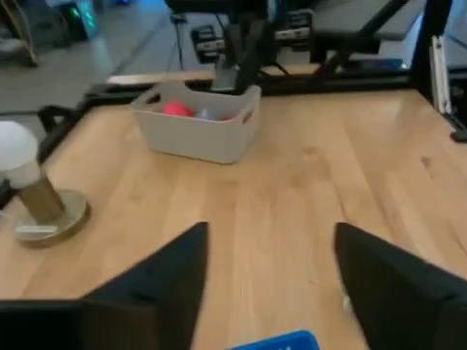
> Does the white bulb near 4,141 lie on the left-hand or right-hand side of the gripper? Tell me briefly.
Left, judging by the image.
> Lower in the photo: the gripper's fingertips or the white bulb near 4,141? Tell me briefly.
The gripper's fingertips are lower in the photo.
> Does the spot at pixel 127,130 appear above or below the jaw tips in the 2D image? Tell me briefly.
In the 2D image, the spot at pixel 127,130 is above the jaw tips.
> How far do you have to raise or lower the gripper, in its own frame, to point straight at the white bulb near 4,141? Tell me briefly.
It's 0.023 m down.
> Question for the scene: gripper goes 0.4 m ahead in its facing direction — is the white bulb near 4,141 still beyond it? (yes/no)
No.
